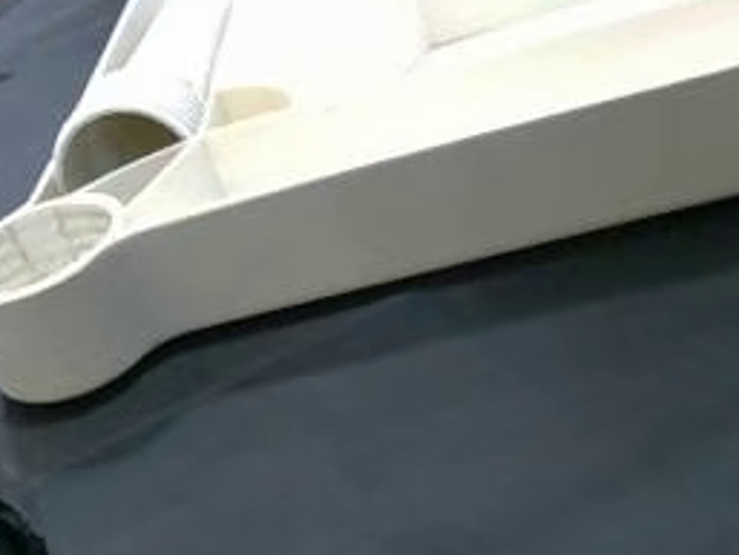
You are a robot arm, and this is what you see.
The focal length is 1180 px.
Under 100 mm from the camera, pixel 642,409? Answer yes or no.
no
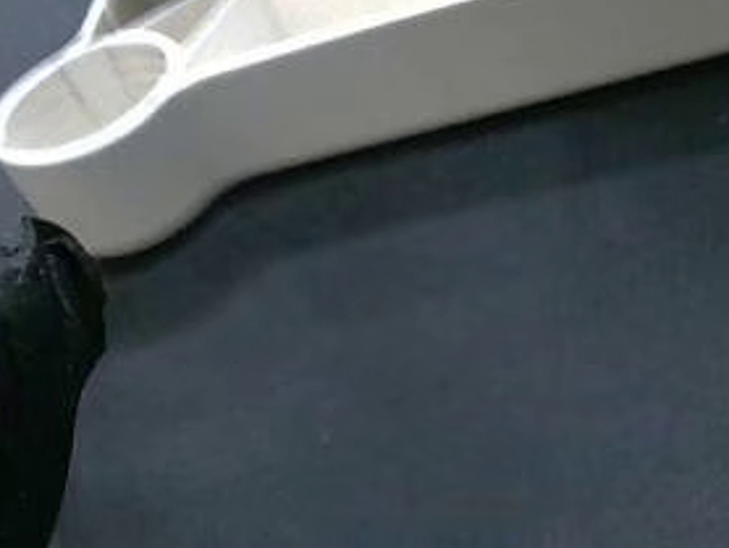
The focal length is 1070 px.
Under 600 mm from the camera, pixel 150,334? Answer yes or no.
yes
